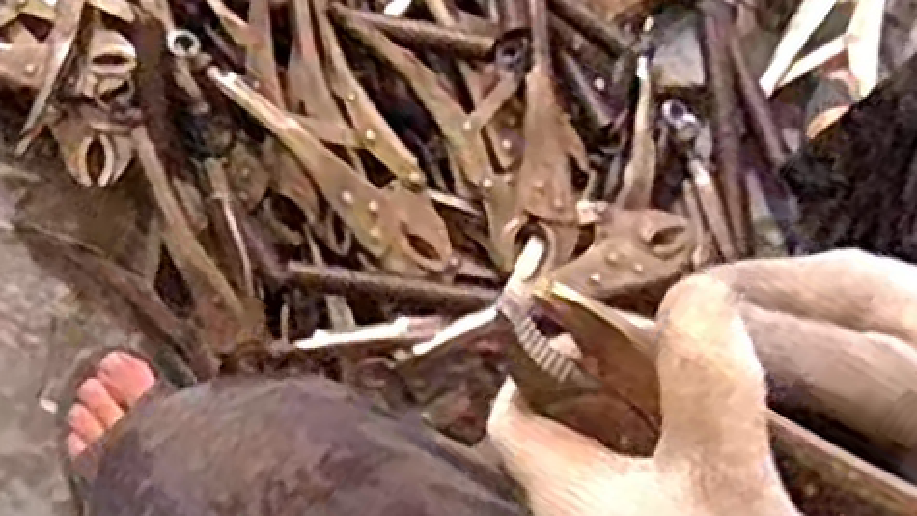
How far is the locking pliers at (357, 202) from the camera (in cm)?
81.7
